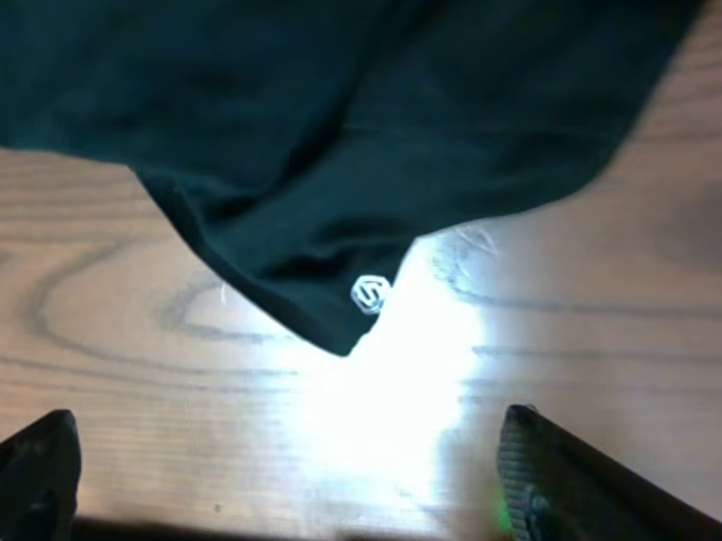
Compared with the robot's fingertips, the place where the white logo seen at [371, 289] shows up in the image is higher.
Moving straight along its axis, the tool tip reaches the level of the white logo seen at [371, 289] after 131 millimeters.
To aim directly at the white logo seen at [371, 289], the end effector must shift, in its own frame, down.
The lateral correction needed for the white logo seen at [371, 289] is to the right.
